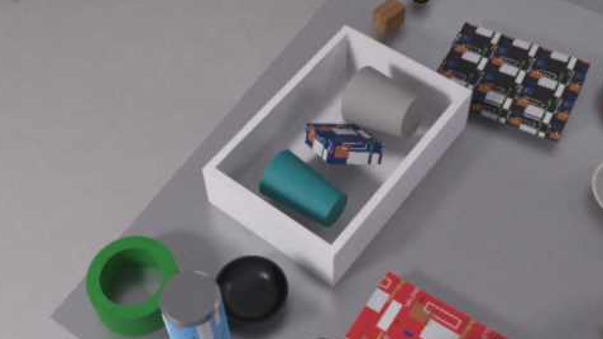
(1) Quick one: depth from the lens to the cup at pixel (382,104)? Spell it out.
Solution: forty-four inches
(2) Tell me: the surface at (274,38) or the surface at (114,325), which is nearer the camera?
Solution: the surface at (114,325)
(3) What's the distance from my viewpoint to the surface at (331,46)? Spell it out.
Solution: forty-seven inches
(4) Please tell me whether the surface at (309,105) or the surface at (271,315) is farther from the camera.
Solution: the surface at (309,105)
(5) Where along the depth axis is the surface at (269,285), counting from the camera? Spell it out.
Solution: forty-two inches
